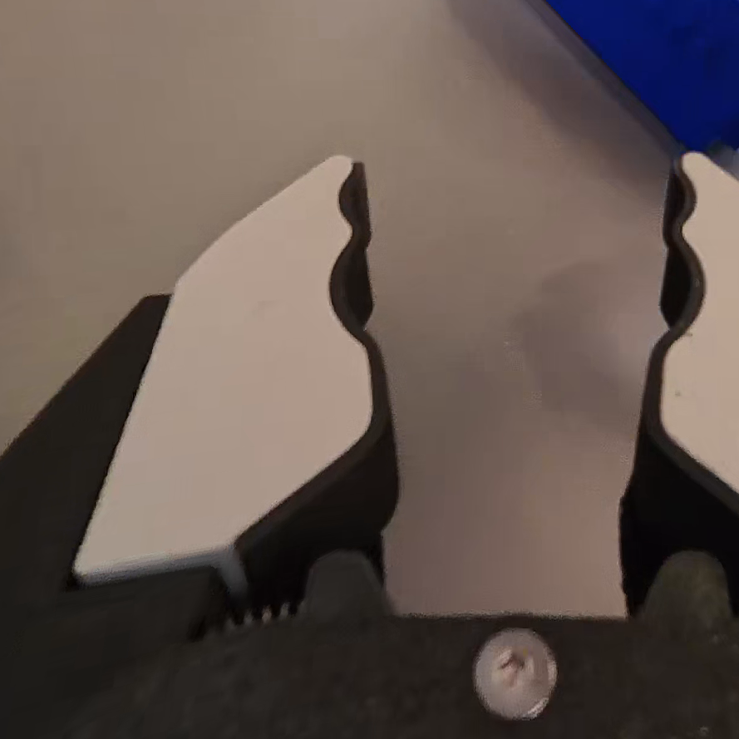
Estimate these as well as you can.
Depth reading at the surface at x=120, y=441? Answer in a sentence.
The depth at the surface at x=120, y=441 is 82 millimetres.

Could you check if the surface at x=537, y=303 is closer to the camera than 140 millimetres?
No.

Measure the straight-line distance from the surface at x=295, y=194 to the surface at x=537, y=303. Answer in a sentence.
The distance from the surface at x=295, y=194 to the surface at x=537, y=303 is 196 millimetres.

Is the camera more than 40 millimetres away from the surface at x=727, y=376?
Yes.

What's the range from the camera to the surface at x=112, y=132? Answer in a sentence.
The distance from the camera to the surface at x=112, y=132 comes out to 249 millimetres.

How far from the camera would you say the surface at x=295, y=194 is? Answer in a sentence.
The range from the camera to the surface at x=295, y=194 is 113 millimetres.

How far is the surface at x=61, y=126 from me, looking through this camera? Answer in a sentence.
The distance from the camera to the surface at x=61, y=126 is 243 millimetres.

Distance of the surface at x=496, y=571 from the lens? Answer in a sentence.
The photo places the surface at x=496, y=571 at a depth of 227 millimetres.

